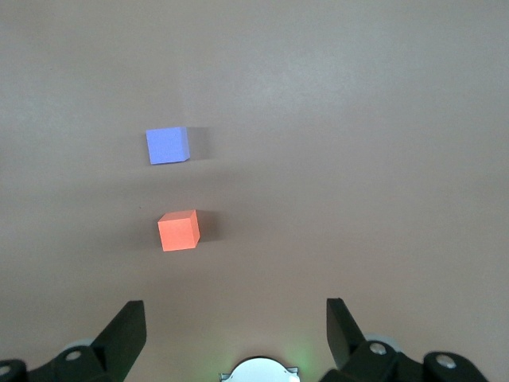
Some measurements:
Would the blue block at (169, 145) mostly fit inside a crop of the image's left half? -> Yes
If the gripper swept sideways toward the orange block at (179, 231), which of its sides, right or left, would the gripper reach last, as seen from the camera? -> Left
